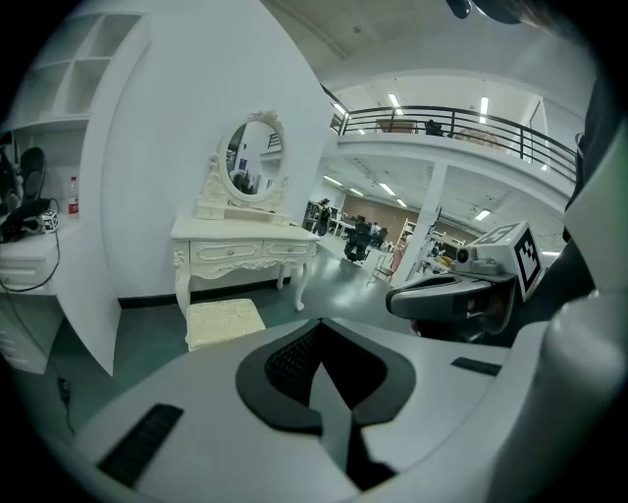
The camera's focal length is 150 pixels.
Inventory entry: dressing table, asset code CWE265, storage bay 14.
Which one is less deep in the scene, the pale stool at (224, 320) or point (225, 262)? Answer: The pale stool at (224, 320)
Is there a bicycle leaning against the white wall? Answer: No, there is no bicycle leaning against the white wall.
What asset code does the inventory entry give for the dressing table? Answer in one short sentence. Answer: The asset code for the dressing table is CWE265.
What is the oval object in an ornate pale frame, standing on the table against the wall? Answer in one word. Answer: Mirror
Straight-line distance, point (411, 132) to the pale stool at (224, 320)? Answer: Approx. 3681 millimetres
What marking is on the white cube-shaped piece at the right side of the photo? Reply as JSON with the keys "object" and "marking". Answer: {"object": "white cube-shaped piece", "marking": "black and white square marker pattern"}
